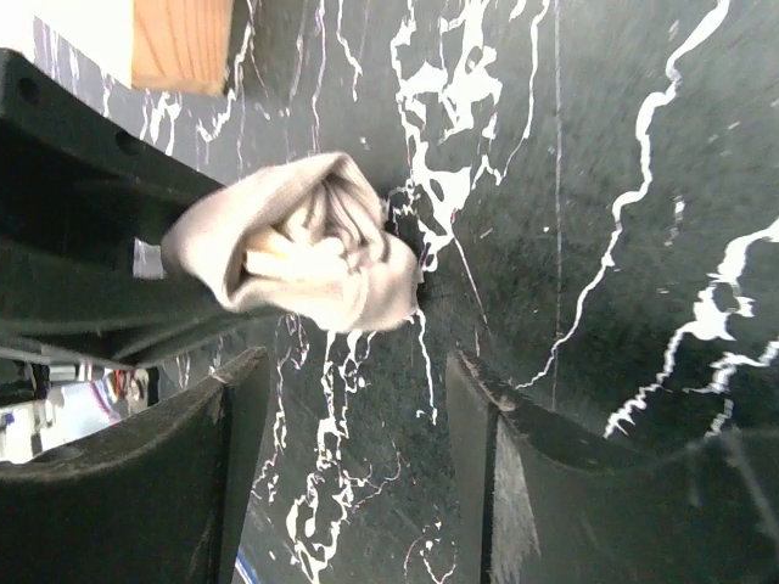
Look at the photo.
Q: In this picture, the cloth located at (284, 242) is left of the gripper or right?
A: left
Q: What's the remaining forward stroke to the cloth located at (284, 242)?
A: 4.2 cm
